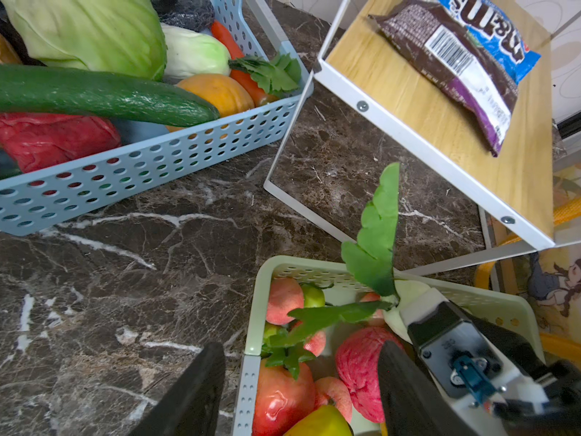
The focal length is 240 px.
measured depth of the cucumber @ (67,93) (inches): 6.7
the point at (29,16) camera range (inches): 6.4
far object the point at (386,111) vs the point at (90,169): point at (90,169)
